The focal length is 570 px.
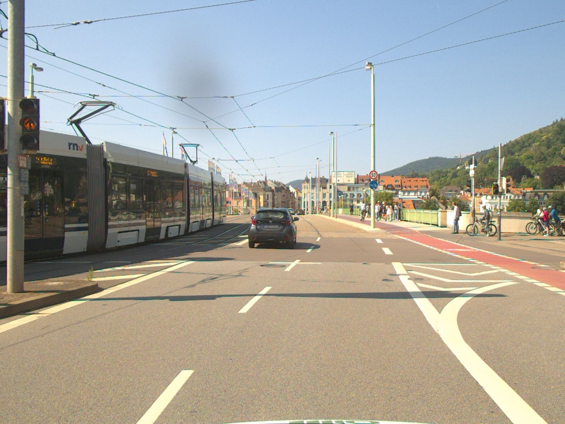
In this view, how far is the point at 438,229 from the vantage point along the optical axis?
35.4 m

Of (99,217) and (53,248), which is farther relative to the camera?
(99,217)

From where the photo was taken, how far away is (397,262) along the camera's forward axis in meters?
16.4

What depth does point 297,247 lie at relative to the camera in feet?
71.7

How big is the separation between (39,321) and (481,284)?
8.39 metres

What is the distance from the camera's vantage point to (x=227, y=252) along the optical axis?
1910 cm

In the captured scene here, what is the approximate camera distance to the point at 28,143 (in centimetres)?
941

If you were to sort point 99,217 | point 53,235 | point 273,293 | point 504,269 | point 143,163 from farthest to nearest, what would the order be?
point 143,163, point 99,217, point 53,235, point 504,269, point 273,293

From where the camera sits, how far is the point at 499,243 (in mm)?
26239

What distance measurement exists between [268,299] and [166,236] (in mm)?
16362

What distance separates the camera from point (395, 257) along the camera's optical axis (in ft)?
60.0

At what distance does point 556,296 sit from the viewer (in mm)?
10289

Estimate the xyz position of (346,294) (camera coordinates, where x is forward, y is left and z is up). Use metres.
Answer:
(10.23, -1.15, -1.42)

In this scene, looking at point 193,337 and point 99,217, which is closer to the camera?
point 193,337

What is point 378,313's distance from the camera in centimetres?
842

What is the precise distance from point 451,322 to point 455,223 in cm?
2703

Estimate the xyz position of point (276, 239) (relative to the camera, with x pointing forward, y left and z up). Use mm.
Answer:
(20768, 214, -962)

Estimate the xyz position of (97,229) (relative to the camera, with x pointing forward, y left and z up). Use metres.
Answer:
(18.84, 6.03, -0.55)

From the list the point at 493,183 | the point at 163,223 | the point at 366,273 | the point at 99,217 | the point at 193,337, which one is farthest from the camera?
the point at 493,183

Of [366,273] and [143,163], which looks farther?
[143,163]

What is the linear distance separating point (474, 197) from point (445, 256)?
1486 cm

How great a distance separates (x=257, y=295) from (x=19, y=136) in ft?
15.2

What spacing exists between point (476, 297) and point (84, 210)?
12.7 metres
